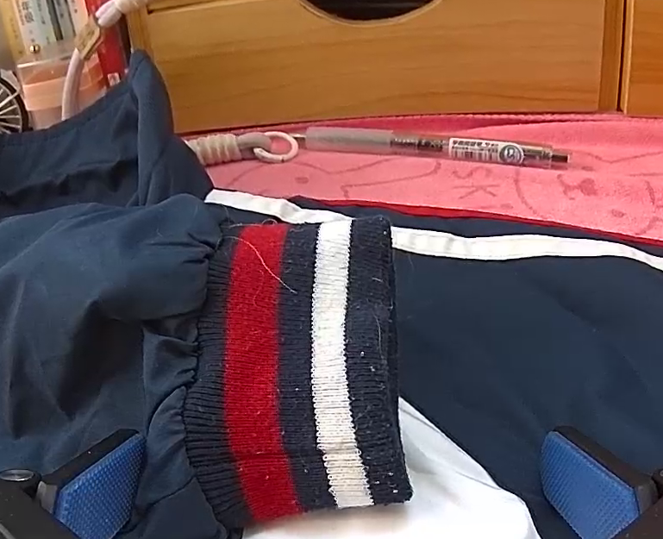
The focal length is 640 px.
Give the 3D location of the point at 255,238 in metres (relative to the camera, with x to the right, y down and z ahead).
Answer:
(-0.019, -0.008, 0.160)

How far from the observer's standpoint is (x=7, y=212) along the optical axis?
0.297m

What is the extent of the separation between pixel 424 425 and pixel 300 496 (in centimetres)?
3.6

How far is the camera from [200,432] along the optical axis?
0.137 metres

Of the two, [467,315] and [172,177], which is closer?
[467,315]

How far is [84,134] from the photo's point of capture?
0.970 ft

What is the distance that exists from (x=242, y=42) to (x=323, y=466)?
0.236 metres

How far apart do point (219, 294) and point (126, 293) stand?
2.4cm

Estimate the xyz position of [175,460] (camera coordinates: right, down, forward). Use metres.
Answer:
(-0.034, 0.041, 0.134)

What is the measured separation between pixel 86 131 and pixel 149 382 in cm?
19.0

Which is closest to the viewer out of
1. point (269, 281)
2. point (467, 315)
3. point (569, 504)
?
point (569, 504)

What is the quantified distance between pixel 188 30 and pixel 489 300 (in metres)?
0.208

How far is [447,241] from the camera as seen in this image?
0.219 metres

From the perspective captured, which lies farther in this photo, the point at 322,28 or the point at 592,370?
the point at 322,28

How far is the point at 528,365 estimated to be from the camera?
6.64 inches

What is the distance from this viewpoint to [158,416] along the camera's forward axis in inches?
5.55

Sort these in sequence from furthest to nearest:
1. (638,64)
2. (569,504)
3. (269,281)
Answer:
1. (638,64)
2. (269,281)
3. (569,504)

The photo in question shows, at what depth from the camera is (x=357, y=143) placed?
1.021 feet

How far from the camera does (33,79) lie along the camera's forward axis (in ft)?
1.059

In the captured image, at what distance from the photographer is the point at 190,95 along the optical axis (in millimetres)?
324

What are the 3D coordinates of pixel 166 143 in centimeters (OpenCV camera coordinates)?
(-6.0, -4.6, 22.9)

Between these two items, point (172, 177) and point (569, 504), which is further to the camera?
point (172, 177)

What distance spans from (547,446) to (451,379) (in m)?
0.039
